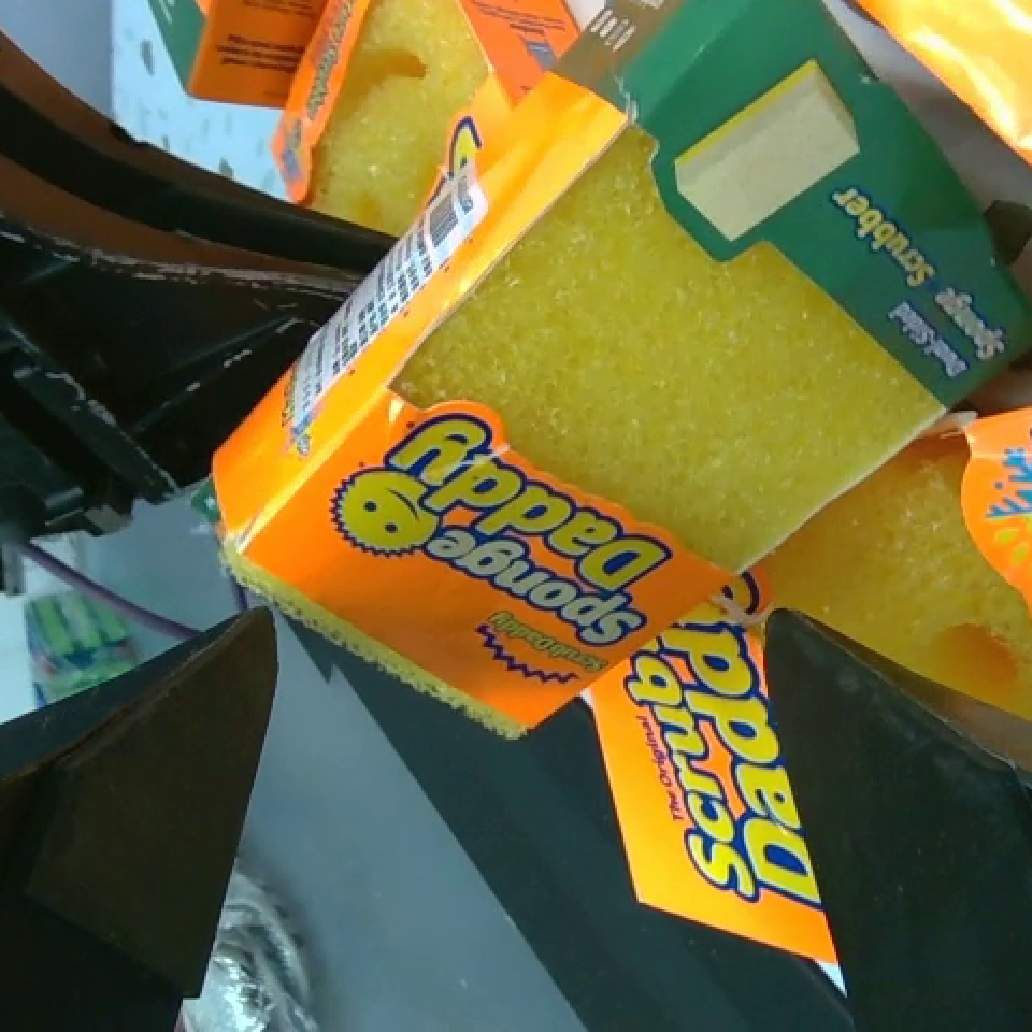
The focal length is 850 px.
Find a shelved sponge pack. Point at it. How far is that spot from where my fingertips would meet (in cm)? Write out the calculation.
Where the fingertips would meet: pixel (518, 631), depth: about 14.9 cm
Shelved sponge pack: pixel (708, 280), depth: about 11.5 cm
Ahead = object depth - fingertip depth = 11.5 - 14.9 = -3.4 cm
Right of the fingertips: about 2.6 cm
Down from the fingertips: about -5.2 cm
Total distance = sqrt(ahead^2 + right^2 + down^2) = sqrt((-3.4)^2 + 2.6^2 + (-5.2)^2) = 6.7 cm
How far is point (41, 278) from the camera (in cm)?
17.0
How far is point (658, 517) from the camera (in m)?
0.137
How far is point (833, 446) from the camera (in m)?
0.134
